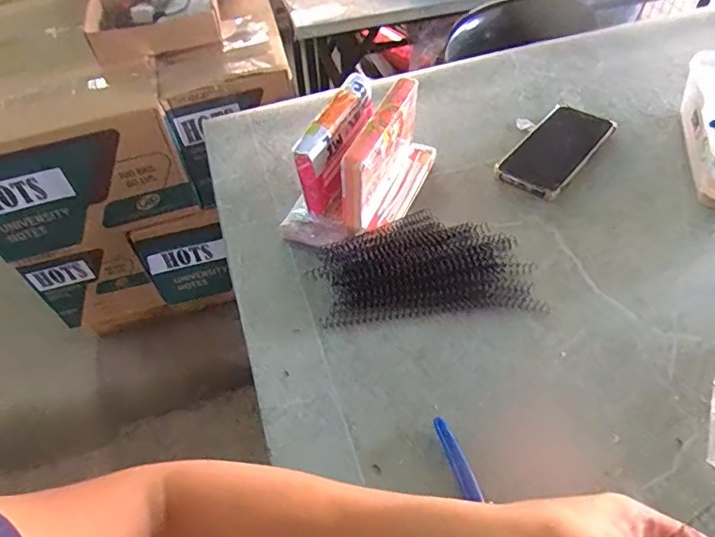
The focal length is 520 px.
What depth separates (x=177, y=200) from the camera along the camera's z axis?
1286mm

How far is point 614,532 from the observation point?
0.252 meters

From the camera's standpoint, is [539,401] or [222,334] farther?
[222,334]

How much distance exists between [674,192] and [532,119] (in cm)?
20.4

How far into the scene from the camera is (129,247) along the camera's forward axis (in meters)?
1.361

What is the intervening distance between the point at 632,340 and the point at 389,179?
0.306m

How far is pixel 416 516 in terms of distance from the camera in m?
0.275

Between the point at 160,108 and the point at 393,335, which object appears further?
the point at 160,108

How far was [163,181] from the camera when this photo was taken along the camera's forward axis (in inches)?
49.47

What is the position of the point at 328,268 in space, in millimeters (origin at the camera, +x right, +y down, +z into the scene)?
(-29, 0, 523)

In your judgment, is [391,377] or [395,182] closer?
[391,377]

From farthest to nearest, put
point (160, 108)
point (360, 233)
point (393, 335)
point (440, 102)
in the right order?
point (160, 108), point (440, 102), point (360, 233), point (393, 335)

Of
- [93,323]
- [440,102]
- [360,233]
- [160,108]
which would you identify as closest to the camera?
[360,233]

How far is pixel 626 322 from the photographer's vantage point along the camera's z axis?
48.9cm

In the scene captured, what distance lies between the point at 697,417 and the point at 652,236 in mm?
215

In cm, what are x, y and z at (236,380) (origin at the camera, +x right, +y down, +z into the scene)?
(-33.9, 31.5, 145.9)

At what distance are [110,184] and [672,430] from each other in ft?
3.894

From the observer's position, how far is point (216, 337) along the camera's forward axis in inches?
62.72

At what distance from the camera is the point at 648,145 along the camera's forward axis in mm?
665

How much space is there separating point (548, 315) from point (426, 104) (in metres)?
0.388

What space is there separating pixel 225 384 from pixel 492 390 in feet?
3.744

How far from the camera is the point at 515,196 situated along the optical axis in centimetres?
60.9

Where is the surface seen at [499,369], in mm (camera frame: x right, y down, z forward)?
(128, 91, 467)
